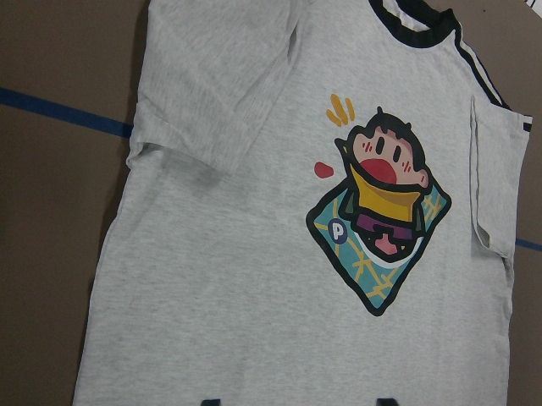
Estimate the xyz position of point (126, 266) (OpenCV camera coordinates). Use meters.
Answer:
(-0.098, 0.041, 0.266)

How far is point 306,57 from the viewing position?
1.213 feet

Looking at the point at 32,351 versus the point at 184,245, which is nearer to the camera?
the point at 32,351

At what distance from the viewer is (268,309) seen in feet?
1.07

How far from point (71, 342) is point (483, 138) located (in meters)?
0.53

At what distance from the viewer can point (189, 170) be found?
297mm

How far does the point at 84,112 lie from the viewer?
26.0 centimetres

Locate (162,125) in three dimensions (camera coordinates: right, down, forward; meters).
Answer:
(-0.078, -0.057, 0.282)

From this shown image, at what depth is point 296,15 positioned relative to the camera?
368 millimetres

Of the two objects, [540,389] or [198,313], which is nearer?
[198,313]

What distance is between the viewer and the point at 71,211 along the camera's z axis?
25.2 cm

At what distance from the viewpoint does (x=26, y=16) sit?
246 millimetres

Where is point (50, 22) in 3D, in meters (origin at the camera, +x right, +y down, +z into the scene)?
(-0.143, -0.118, 0.253)

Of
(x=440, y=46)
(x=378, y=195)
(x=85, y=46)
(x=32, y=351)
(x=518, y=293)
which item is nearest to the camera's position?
(x=32, y=351)

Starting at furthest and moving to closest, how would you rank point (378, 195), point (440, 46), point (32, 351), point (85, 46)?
point (440, 46) > point (378, 195) > point (85, 46) > point (32, 351)

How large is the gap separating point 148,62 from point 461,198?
40.3 cm

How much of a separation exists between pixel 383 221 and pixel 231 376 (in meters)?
0.22

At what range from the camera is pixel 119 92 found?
0.902 feet

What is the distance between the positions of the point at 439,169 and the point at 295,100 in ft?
0.73

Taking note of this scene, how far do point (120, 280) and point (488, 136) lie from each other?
508 mm

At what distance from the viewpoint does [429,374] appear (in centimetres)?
43.3

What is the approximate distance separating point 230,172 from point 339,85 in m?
0.16

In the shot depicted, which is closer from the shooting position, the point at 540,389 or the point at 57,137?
the point at 57,137
